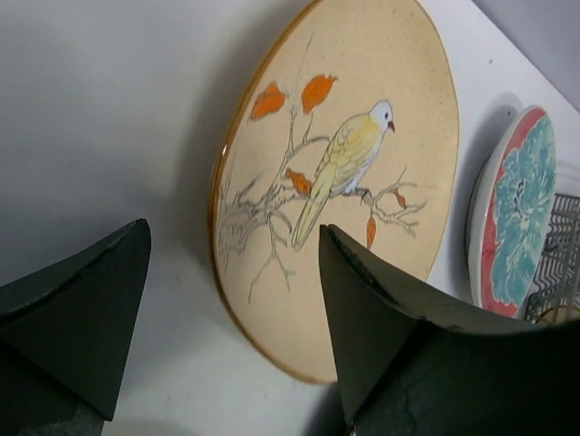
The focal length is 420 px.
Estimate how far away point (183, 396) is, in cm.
18.2
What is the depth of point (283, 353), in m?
0.193
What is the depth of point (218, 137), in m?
0.174
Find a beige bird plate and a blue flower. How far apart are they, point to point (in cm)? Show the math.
Beige bird plate: pixel (342, 135), depth ≈ 22.1 cm
Blue flower: pixel (525, 186), depth ≈ 44.9 cm
Difference across the image ≈ 24.9 cm
Depth difference = 44.9 − 22.1 = 22.8 cm
Straight-line distance = √(difference across the image² + depth difference²) = √(24.9² + 22.8²) = 33.8 cm
